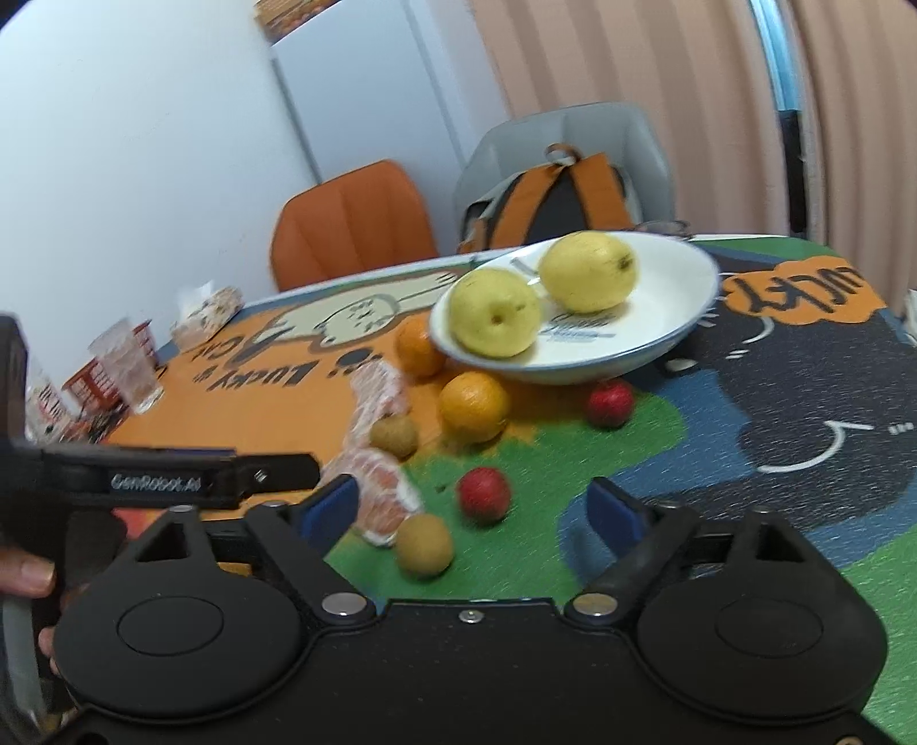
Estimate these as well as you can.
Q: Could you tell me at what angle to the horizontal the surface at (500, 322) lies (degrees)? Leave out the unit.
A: 68
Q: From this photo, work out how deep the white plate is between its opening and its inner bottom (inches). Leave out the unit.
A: 1.3
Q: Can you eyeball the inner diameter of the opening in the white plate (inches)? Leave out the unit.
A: 7.5
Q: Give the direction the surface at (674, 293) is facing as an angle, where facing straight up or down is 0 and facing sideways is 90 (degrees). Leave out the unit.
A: 39
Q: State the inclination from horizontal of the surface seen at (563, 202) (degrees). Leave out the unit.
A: 35
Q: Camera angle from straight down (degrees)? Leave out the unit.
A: 59
